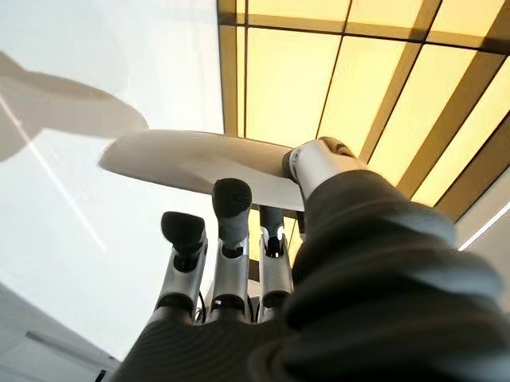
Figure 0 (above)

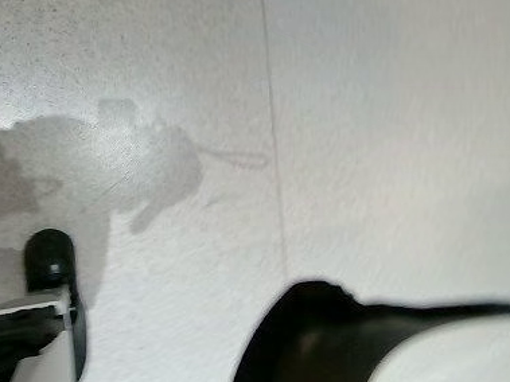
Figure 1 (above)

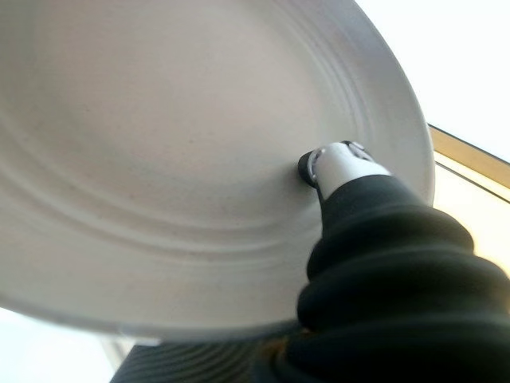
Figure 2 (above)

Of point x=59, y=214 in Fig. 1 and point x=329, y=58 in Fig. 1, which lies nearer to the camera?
Going with point x=59, y=214 in Fig. 1.
